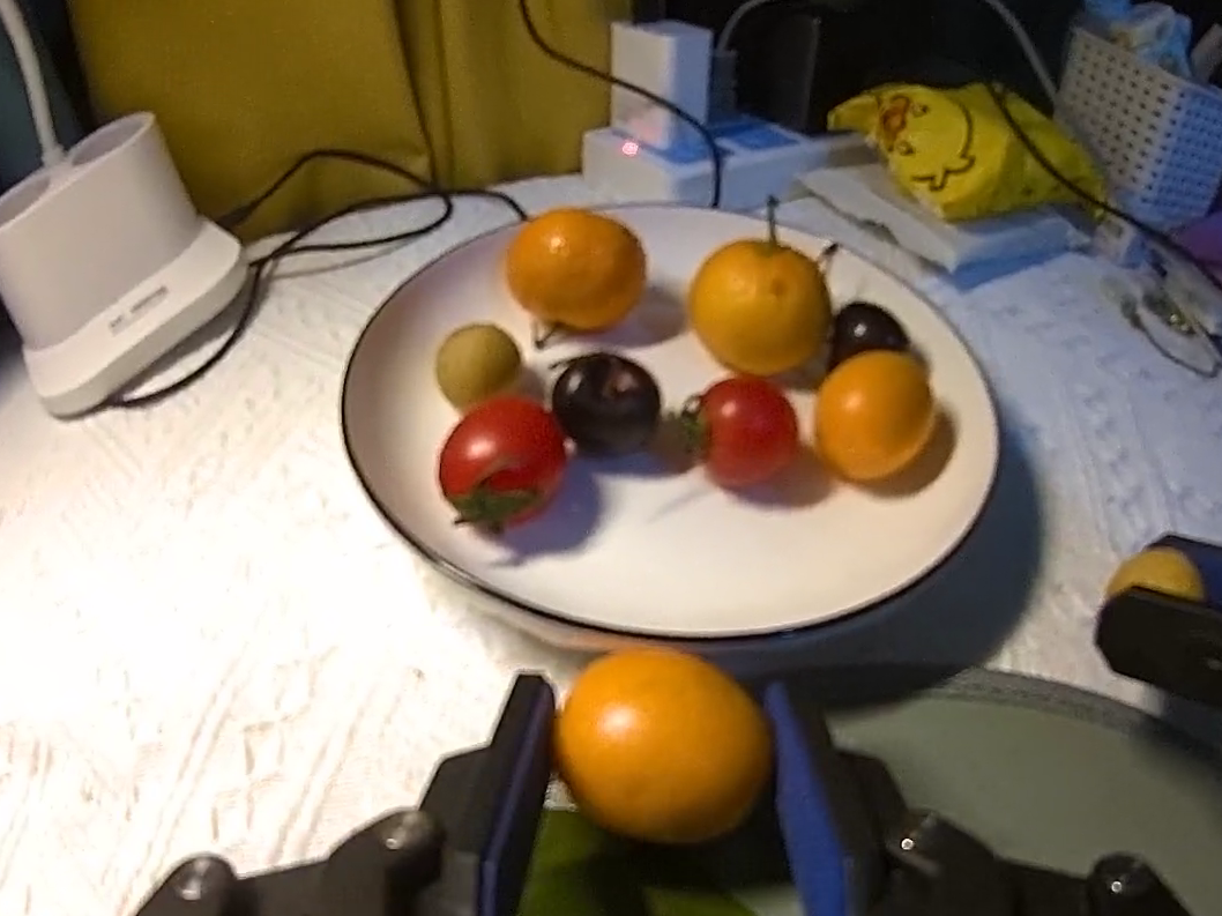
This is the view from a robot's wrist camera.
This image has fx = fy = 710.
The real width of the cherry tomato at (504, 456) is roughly three centimetres.
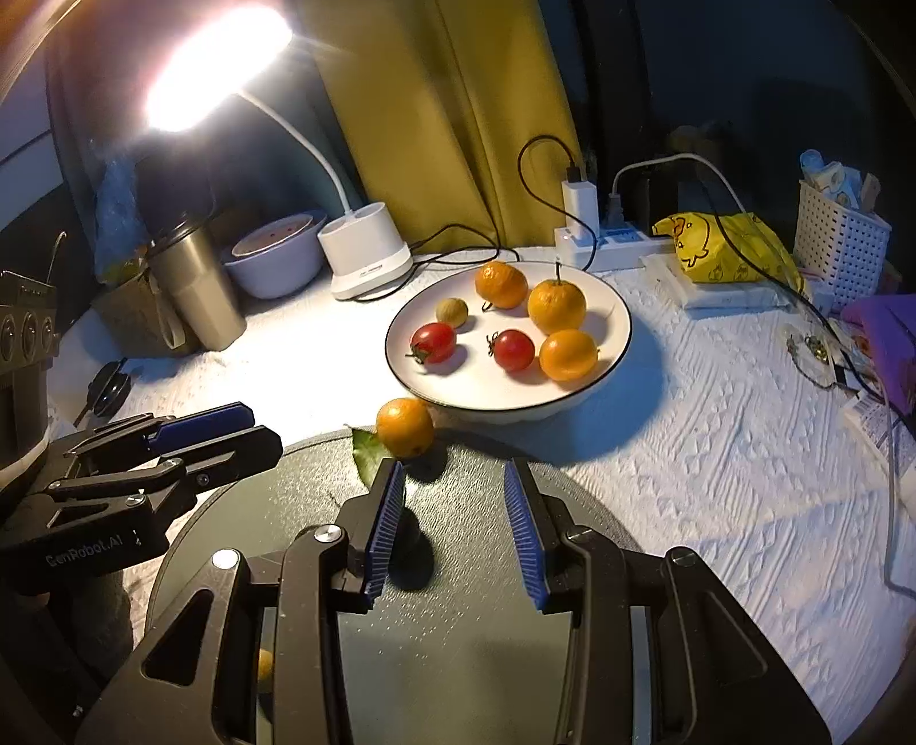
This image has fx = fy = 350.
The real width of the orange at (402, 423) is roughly three centimetres.
